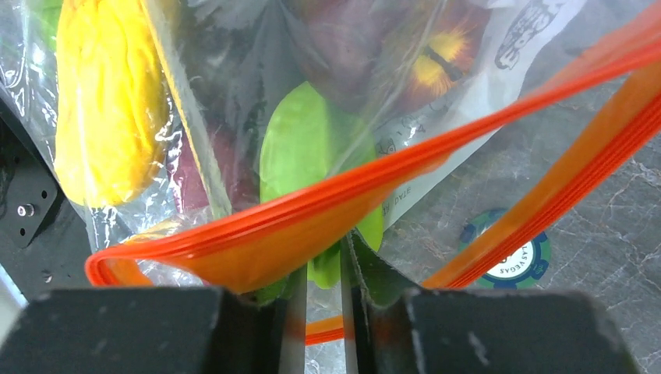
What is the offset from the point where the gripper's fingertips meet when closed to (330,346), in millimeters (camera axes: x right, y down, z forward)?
(3, 75, 45)

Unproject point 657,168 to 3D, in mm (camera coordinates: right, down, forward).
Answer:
(140, -8, 143)

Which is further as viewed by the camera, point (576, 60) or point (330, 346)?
point (330, 346)

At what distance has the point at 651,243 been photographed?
14.4 centimetres

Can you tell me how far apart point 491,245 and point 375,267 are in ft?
0.29

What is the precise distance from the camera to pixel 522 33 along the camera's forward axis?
0.15 meters

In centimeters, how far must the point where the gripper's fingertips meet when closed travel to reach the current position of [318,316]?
7.4

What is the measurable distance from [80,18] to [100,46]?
1.4cm

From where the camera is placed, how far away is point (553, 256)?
0.16 m

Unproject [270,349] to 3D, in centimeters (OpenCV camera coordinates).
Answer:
(-1.0, 2.7, 5.6)

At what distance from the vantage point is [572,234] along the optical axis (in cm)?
15.3

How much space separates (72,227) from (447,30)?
287 millimetres

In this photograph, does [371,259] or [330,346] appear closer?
[371,259]

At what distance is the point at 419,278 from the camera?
17.6 centimetres

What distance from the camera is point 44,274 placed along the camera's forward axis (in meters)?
0.26

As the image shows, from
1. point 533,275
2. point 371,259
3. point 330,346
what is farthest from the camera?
point 330,346

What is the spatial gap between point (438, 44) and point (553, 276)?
0.402 feet

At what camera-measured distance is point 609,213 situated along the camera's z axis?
0.488 feet

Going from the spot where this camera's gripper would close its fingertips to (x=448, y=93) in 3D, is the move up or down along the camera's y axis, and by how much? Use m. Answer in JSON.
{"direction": "up", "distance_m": 0.063}

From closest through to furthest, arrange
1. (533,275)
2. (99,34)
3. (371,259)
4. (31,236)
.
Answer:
(371,259)
(99,34)
(533,275)
(31,236)

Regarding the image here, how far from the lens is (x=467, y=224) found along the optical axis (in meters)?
0.17

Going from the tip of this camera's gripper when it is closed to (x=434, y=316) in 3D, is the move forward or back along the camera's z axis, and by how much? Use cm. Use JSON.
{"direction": "back", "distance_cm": 11.7}

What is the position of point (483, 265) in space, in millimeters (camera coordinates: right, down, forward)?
(72, 36, 155)

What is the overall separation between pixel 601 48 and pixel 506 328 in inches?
6.77

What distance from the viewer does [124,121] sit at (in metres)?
0.14

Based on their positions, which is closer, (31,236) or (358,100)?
(358,100)

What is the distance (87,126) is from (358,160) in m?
0.12
